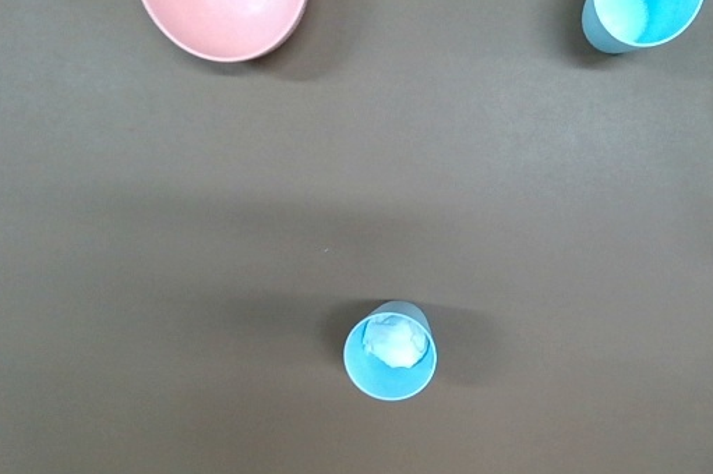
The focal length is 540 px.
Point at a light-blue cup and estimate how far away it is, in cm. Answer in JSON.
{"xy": [639, 4], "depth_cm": 43.9}
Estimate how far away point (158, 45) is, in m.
0.47
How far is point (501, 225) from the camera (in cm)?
49.2
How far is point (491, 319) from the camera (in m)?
0.52
